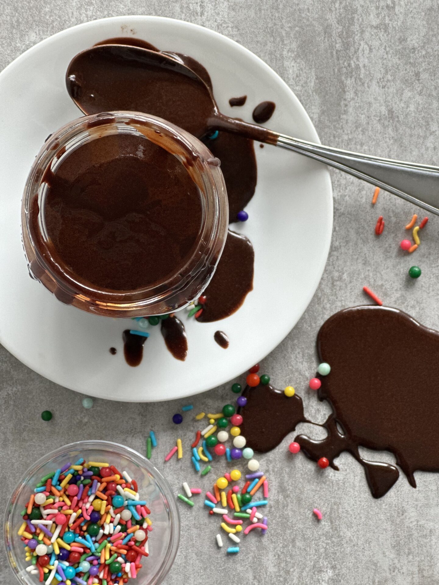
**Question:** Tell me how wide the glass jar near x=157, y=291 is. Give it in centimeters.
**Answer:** Around 7.5 cm

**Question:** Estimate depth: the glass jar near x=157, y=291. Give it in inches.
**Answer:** Around 11.5 in

